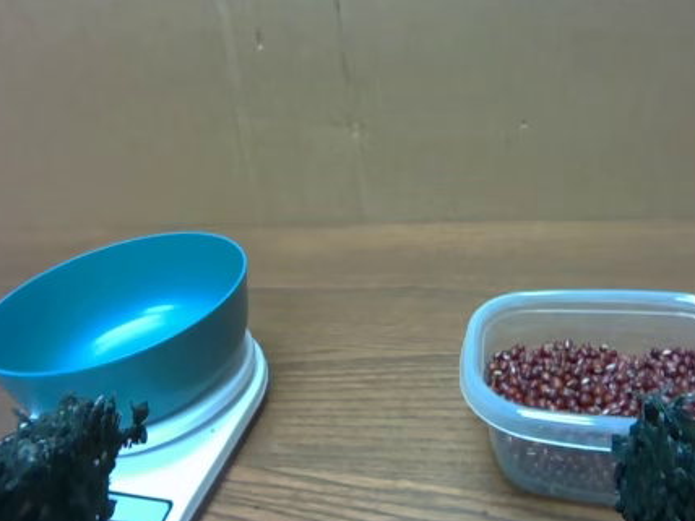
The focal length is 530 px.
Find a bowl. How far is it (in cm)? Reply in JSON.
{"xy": [119, 328], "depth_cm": 40.6}
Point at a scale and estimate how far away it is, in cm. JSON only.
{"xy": [166, 473], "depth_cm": 30.3}
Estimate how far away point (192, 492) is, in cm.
29.0
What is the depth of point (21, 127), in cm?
71.3
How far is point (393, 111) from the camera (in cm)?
59.4
